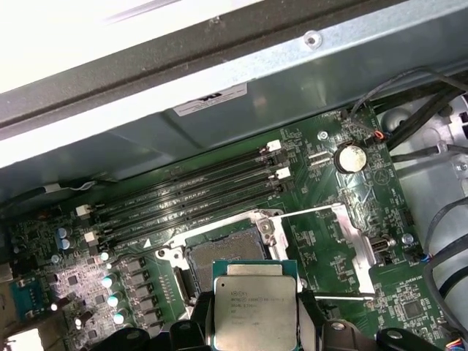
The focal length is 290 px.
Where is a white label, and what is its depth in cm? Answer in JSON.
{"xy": [224, 98], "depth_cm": 12.0}
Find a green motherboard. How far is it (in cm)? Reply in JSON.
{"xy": [124, 219], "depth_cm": 22.6}
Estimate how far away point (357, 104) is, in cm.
19.4
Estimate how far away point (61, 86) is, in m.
0.075
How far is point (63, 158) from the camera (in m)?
0.135
